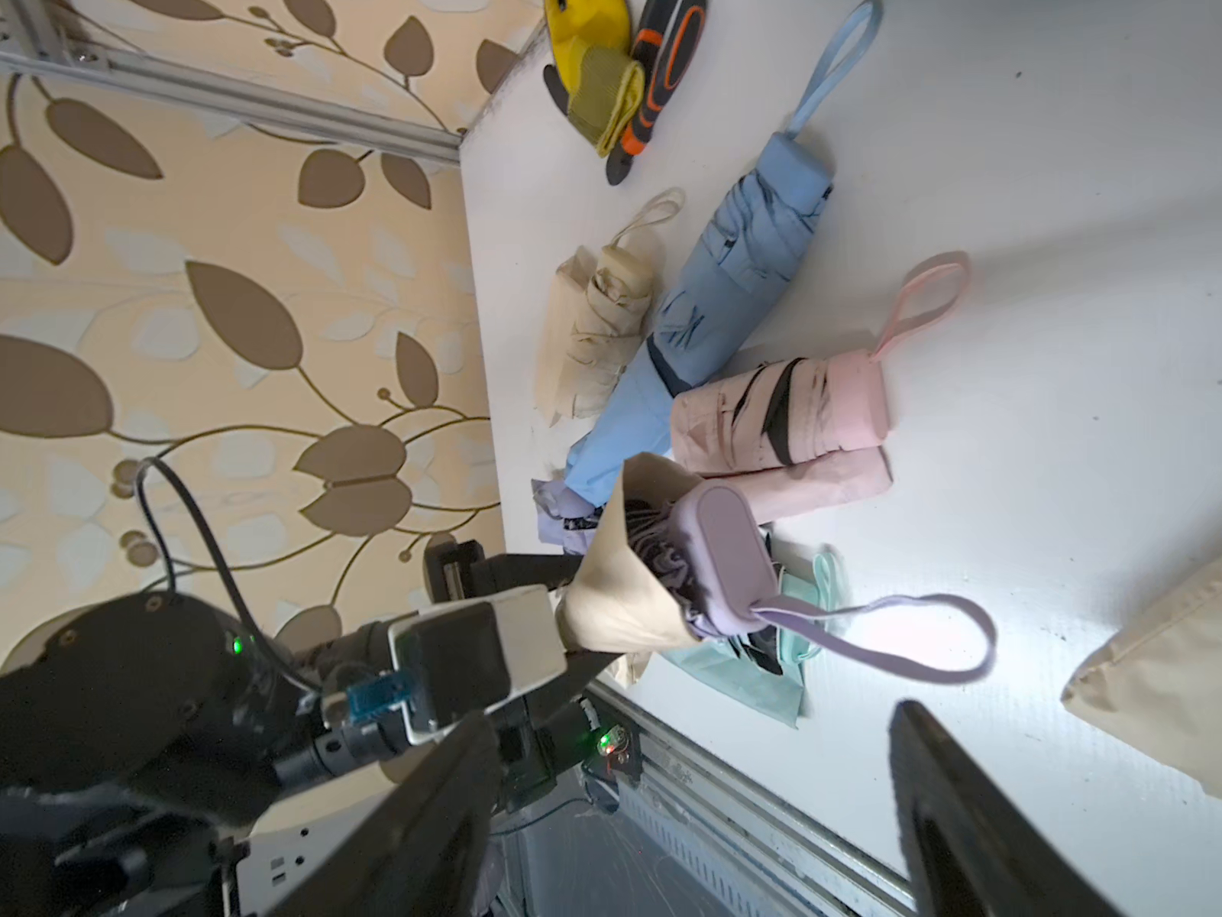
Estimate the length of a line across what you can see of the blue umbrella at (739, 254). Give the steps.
Real span ≈ 6.7 cm
Endpoints: (703, 232), (788, 284)
Apparent span = √((788 − 703)² + (284 − 232)²) = 100 px
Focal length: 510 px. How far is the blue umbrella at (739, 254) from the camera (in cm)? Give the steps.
Distance from the camera = focal length × real span / apparent span = 510 × 6.7 / 100 = 34.2 cm
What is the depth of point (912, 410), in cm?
29.5
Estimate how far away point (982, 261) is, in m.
0.258
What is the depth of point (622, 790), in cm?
60.3
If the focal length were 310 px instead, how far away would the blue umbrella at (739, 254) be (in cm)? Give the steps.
Distance from the camera = focal length × real span / apparent span = 310 × 6.7 / 100 = 20.8 cm
